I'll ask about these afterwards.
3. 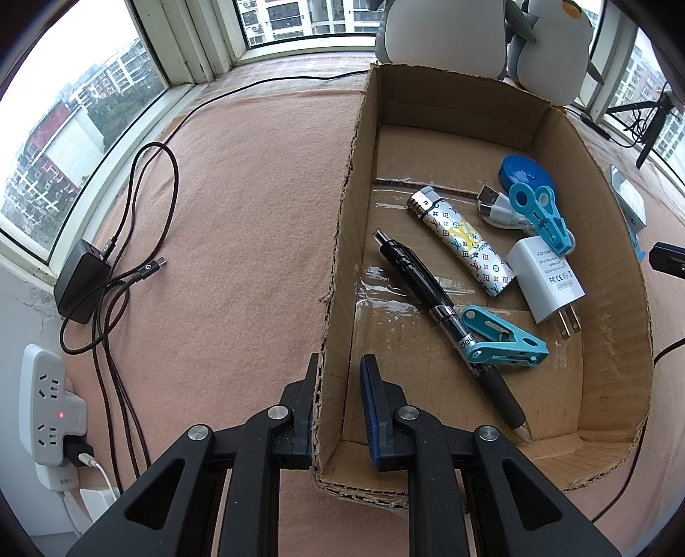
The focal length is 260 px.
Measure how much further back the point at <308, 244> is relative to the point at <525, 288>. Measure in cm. 3.8 centimeters.
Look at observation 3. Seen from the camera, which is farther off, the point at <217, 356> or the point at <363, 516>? The point at <217, 356>.
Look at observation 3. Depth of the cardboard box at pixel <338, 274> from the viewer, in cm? 9.2 centimeters.
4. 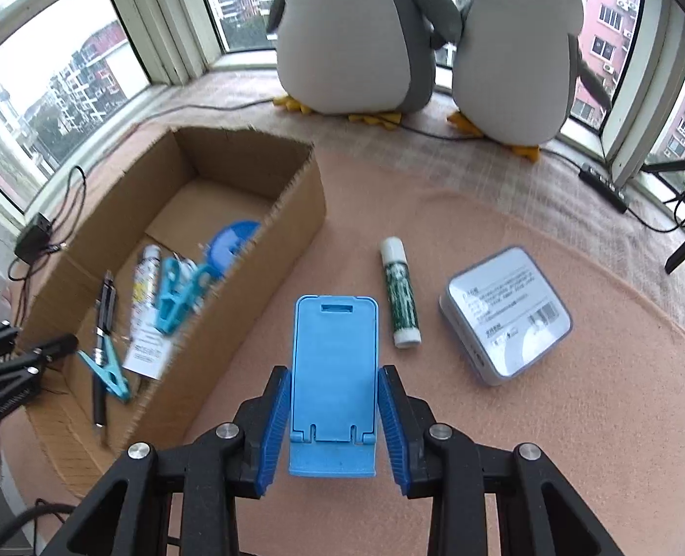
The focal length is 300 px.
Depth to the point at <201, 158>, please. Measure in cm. 24.4 centimeters.
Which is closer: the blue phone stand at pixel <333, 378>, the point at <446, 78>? The blue phone stand at pixel <333, 378>.
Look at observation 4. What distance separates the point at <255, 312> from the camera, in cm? 18.2 centimeters.
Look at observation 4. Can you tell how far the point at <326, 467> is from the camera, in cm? 10.2 centimeters.
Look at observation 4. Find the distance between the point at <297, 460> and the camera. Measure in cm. 10.2 centimeters.
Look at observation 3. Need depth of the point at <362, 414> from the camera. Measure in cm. 12.3 centimeters.
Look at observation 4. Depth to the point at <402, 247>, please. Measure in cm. 20.0 centimeters.
